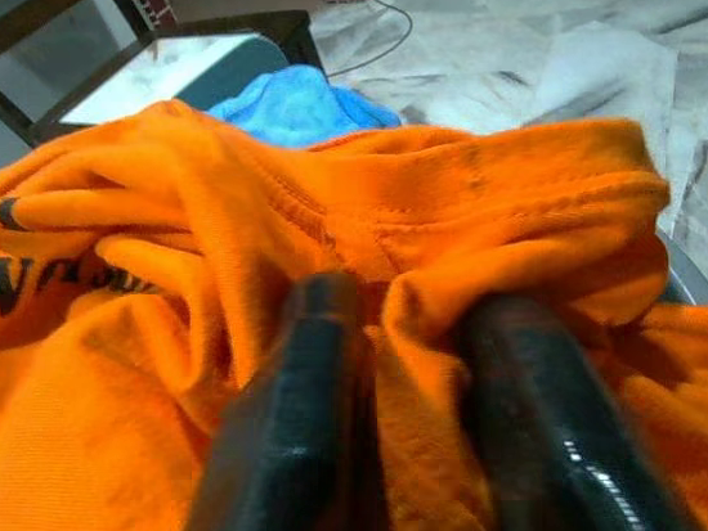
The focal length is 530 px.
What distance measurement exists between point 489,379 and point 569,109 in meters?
1.287

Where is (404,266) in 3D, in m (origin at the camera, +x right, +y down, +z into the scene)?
(0.010, 0.000, 0.100)

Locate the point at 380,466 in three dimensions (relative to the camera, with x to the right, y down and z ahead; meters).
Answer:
(0.003, 0.025, 0.065)

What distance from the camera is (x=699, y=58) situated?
119.5cm

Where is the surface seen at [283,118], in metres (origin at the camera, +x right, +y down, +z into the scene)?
(-0.036, -0.076, 0.273)

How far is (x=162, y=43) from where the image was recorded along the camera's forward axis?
102.4 centimetres

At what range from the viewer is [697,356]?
9.7 cm

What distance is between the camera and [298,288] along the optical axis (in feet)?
0.288

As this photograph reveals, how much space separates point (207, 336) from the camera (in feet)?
0.312

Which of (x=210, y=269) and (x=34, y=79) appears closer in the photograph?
(x=210, y=269)

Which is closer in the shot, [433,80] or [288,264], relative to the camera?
[288,264]

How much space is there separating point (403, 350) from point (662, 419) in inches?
1.81

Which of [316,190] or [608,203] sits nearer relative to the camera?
[608,203]

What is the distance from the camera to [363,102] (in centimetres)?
26.8

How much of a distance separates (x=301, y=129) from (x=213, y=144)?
0.157 m

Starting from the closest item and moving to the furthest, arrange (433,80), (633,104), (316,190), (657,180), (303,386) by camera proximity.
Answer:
(303,386), (657,180), (316,190), (633,104), (433,80)

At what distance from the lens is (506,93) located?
51.23 inches

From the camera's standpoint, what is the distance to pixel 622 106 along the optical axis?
1.159m

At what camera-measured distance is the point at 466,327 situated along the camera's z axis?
0.267 ft

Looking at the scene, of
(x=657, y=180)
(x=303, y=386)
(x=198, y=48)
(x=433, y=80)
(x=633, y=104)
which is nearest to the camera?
(x=303, y=386)

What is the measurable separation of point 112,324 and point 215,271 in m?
0.025

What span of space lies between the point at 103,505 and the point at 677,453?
0.091 m
